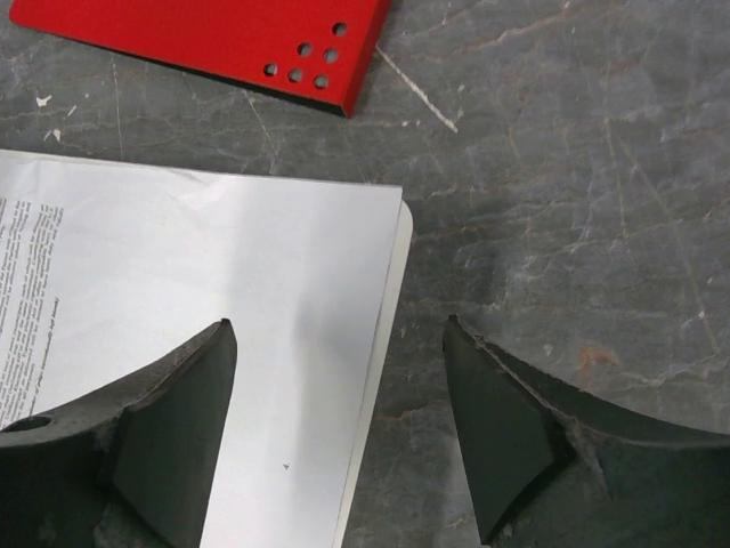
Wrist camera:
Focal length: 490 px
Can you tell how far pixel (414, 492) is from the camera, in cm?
25.0
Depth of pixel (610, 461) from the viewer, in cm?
5.8
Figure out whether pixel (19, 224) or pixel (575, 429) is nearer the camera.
pixel (575, 429)
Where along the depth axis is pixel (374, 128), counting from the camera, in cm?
26.9
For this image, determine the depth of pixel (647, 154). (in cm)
25.0
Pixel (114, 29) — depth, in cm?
28.8
